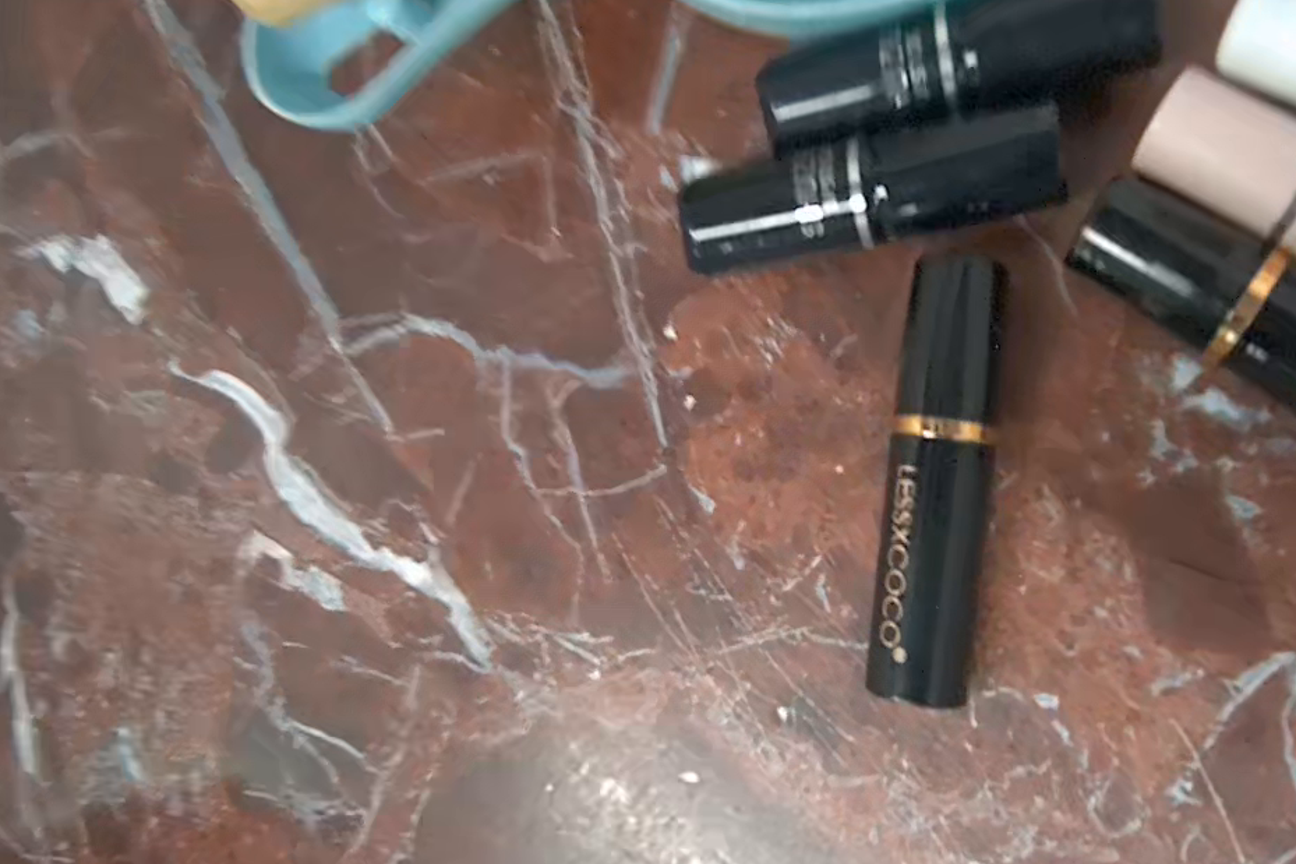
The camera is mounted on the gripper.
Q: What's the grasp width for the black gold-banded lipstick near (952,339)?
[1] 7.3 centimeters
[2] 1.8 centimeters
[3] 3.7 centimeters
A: [2]
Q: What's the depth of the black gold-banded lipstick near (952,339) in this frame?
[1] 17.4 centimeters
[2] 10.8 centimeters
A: [1]
